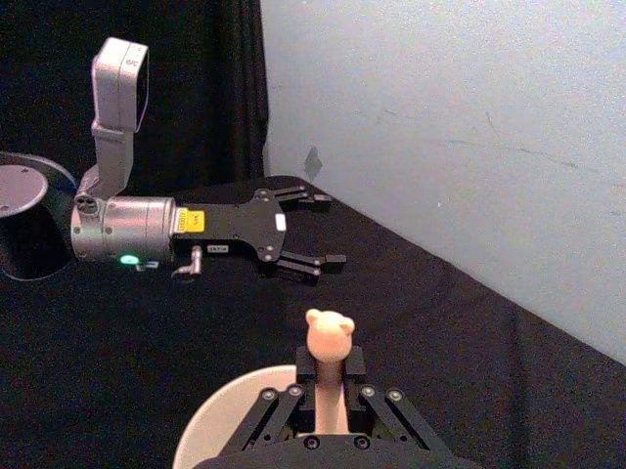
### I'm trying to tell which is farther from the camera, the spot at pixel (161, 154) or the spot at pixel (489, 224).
the spot at pixel (161, 154)

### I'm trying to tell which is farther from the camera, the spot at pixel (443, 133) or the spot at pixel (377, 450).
the spot at pixel (443, 133)

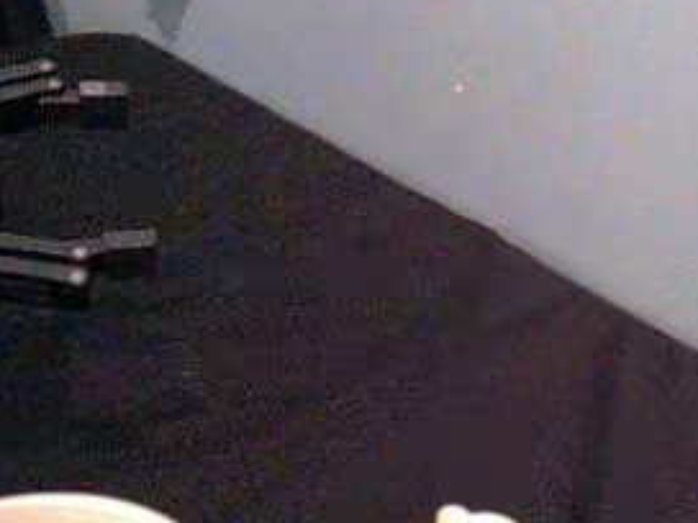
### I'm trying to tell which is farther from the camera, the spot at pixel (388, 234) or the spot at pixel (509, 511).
the spot at pixel (388, 234)

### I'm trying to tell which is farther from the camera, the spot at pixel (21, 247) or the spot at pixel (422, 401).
the spot at pixel (422, 401)

